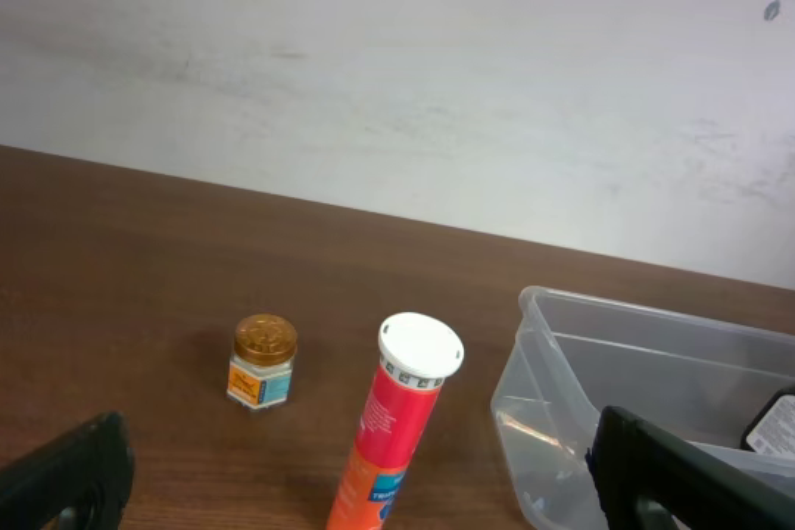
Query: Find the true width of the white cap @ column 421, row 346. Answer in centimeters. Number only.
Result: 3.3
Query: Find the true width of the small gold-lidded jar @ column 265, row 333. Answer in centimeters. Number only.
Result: 3.8
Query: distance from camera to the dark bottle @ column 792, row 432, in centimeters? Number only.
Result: 34.2
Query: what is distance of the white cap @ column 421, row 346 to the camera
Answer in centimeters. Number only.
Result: 18.0
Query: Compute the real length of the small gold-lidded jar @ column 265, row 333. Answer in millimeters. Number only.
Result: 61
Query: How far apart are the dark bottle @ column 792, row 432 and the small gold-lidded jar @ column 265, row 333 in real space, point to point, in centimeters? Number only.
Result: 38.2
